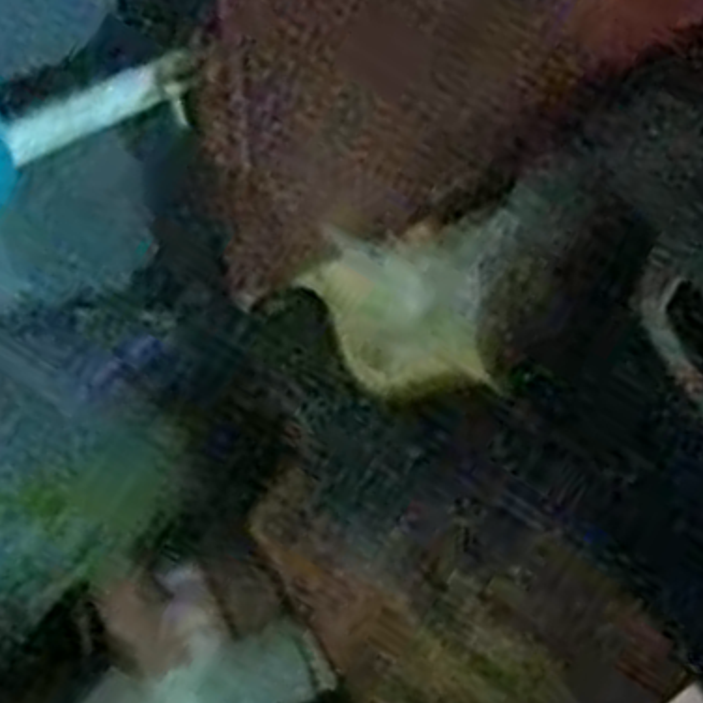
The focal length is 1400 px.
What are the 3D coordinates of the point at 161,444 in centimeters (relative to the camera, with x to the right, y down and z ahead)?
(-14.6, 7.1, 108.0)

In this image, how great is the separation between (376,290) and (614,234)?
0.16 meters

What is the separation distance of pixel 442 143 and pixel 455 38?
6.7 cm

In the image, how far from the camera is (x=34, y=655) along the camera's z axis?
121.9 cm

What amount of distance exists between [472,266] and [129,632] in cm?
54.3

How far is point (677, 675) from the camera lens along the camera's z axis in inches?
31.98

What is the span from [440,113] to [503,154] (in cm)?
5.0

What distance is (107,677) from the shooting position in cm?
124.9

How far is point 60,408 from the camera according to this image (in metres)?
1.01

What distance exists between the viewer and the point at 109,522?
1104mm

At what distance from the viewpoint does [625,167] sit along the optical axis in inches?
33.72

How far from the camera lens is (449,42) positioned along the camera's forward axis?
889 millimetres

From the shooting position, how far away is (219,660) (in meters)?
1.28

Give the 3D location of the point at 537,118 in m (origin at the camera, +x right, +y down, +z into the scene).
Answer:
(0.117, -0.146, 0.872)

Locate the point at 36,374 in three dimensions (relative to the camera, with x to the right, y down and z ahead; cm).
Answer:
(-21.9, 1.6, 98.1)

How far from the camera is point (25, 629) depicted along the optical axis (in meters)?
1.15

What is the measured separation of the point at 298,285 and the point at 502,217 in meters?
0.14
